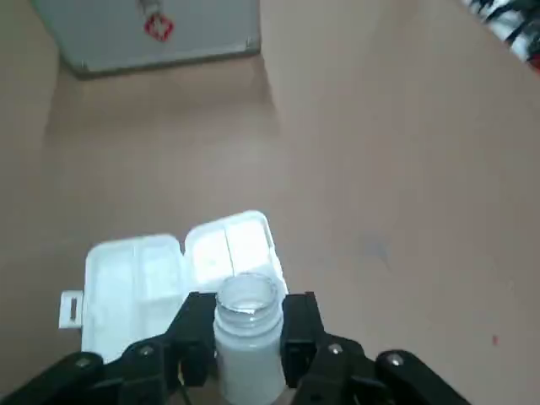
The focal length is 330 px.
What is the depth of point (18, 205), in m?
0.323
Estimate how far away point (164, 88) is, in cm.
41.0
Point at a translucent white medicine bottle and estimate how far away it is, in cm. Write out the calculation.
Position in the image: (248, 320)
Endpoints: (215, 339), (279, 338)
Apparent span = √((279 - 215)² + (339 - 338)²) = 64 px
Real span ≈ 2.3 cm
Distance from the camera = focal length · real span / apparent span = 330 · 2.3 / 64 = 11.9 cm
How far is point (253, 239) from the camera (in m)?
0.282
